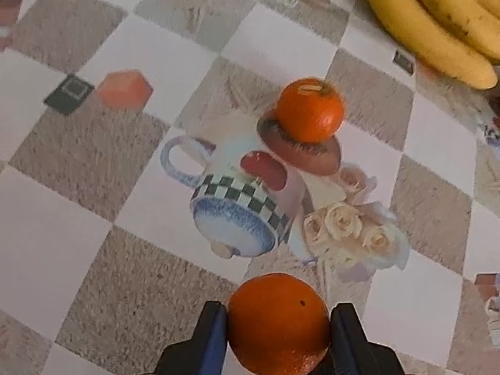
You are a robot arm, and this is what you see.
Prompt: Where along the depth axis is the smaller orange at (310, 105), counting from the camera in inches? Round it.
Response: Estimated at 8 inches.

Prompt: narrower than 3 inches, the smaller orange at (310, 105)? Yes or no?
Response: yes

